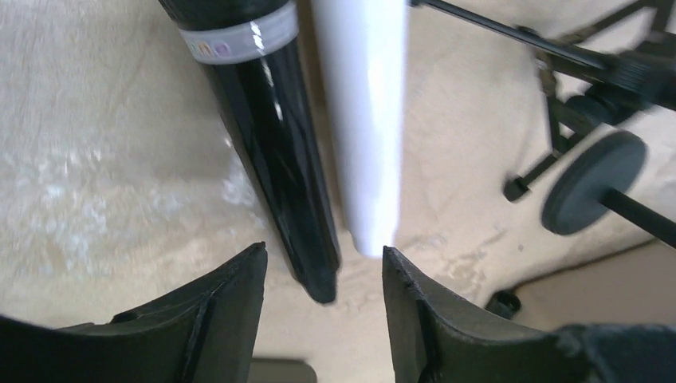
3D distance between pixel (340, 323) and pixel (460, 209): 13.4 centimeters
dist pixel (418, 216) to pixel (306, 334): 13.0 centimeters
pixel (418, 216) depth beyond pixel (104, 294): 7.1 centimeters
pixel (481, 85) or pixel (306, 334) farther away: pixel (306, 334)
direct distance pixel (104, 294)–pixel (481, 85): 23.3 centimeters
shallower of pixel (379, 169) and pixel (460, 209): pixel (379, 169)
